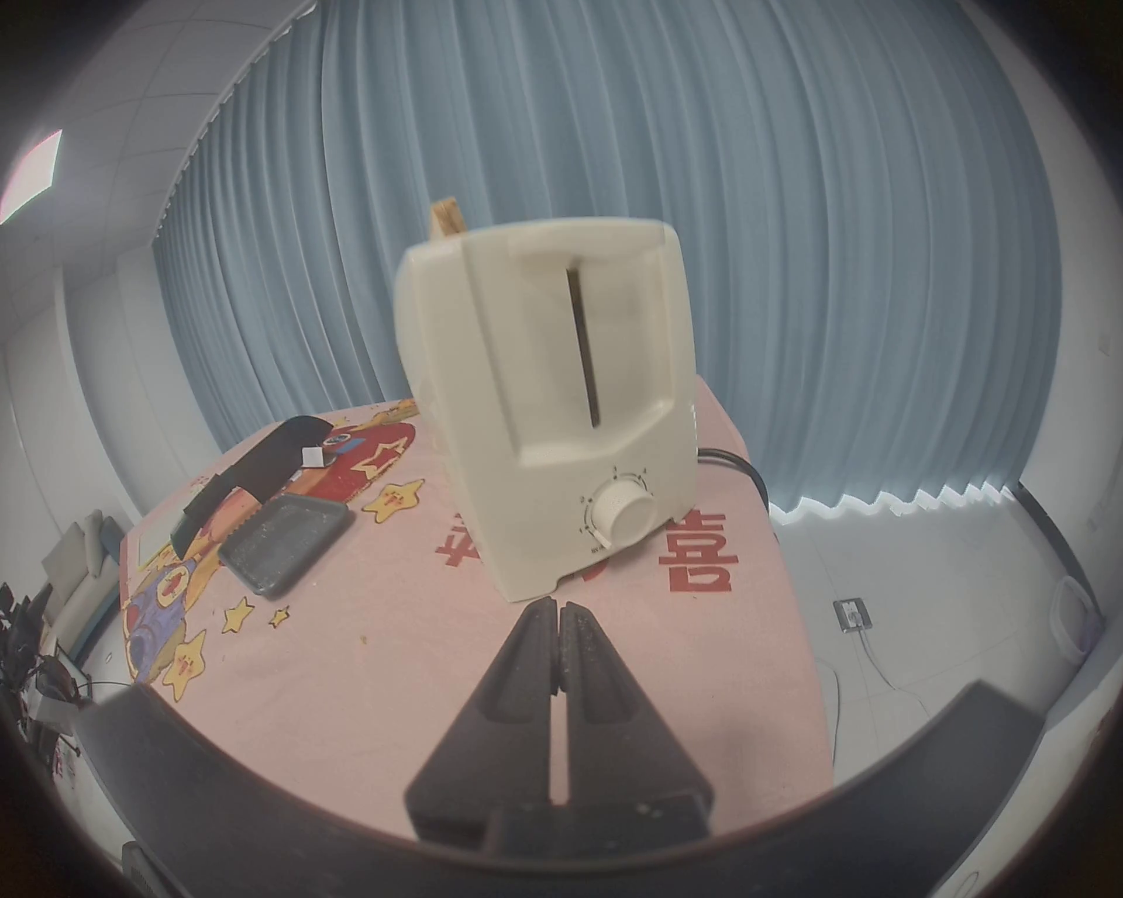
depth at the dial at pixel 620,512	12.9 centimetres.
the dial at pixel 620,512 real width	3.1 centimetres.
